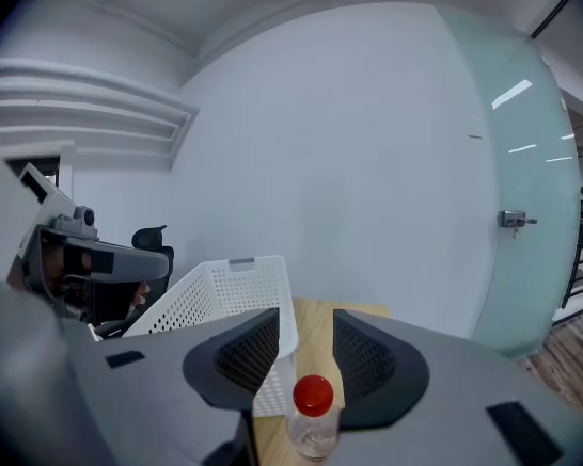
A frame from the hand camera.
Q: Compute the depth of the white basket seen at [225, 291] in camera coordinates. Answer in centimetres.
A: 48.8 cm, roughly.
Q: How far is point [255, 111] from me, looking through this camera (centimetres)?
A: Looks like 87.1 cm.
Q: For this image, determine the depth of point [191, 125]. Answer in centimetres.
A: Roughly 112.6 cm.
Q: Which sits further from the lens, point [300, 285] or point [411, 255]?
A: Looks like point [300, 285].
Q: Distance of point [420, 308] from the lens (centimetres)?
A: 69.9 cm or so.
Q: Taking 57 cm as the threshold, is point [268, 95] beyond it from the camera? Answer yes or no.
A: yes
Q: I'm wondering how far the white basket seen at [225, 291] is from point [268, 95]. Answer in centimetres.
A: Best guess: 108.1 cm.
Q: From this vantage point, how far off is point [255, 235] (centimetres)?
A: 103.6 cm or so.
